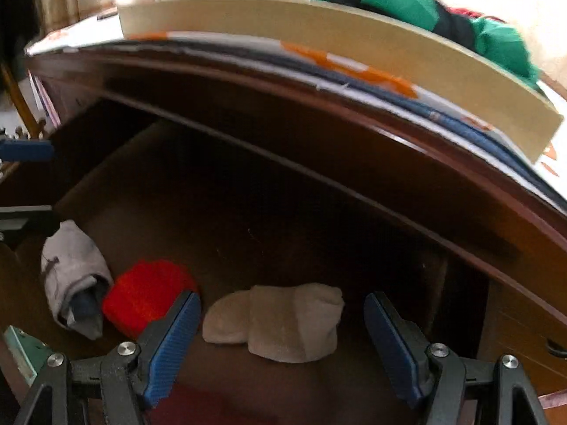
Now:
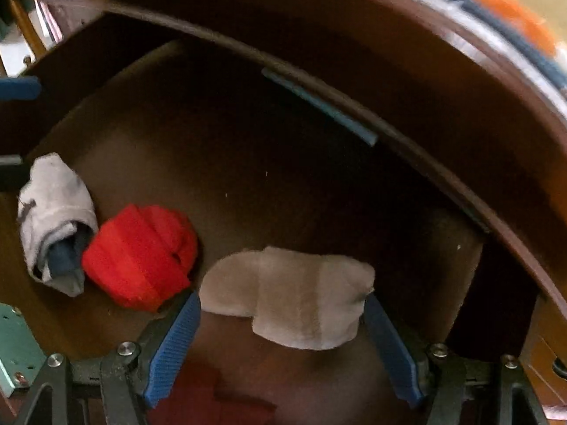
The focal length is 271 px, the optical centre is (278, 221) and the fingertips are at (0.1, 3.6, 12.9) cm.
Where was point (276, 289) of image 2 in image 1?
[263, 315]
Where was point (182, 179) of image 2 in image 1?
[180, 238]
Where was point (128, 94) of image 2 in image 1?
[127, 171]
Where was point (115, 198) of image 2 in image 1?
[124, 258]
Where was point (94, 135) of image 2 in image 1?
[100, 205]
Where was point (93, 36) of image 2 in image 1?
[92, 119]
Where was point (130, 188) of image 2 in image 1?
[136, 249]
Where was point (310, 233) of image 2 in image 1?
[288, 271]
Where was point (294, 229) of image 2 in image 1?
[275, 270]
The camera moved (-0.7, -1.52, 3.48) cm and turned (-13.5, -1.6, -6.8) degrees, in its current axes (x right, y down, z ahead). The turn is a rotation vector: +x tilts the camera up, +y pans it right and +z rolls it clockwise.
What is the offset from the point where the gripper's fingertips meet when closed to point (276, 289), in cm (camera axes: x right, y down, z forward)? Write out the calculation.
In image 1: (263, 315)
Lens distortion: too large to triangulate
Depth by eye ≈ 13.1 cm
Right of the camera = (x − centre x) × depth ÷ focal length = (276 − 278) × 13.1 ÷ 271 = -0.1 cm
Down from the camera = (y − centre y) × depth ÷ focal length = (289 − 221) × 13.1 ÷ 271 = 3.3 cm
From the fingertips = (right, down, depth) − fingertips = (-0.1, 3.3, 13.1) − (0.1, 3.6, 12.9) = (-0.2, -0.3, 0.2) cm
Would closing now pinch that exact spot? yes
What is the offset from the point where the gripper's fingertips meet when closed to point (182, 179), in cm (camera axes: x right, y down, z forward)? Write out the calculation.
In image 1: (180, 238)
Lens distortion: too large to triangulate
Depth by eye ≈ 16.6 cm
Right of the camera ≈ -6.2 cm
Down from the camera ≈ -2.7 cm
From the fingertips = (right, down, depth) − fingertips = (-6.2, -2.7, 16.6) − (0.1, 3.6, 12.9) = (-6.3, -6.3, 3.7) cm
Would closing now pinch that exact spot? no
